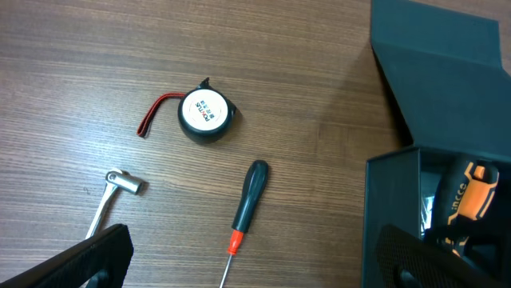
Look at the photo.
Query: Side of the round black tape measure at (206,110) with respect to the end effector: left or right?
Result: left
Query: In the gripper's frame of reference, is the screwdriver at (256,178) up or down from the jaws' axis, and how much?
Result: down: 77 millimeters
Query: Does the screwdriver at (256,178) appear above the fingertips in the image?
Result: yes
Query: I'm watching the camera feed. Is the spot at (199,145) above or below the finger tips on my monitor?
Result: above
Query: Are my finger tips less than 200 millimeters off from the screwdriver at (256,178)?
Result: yes
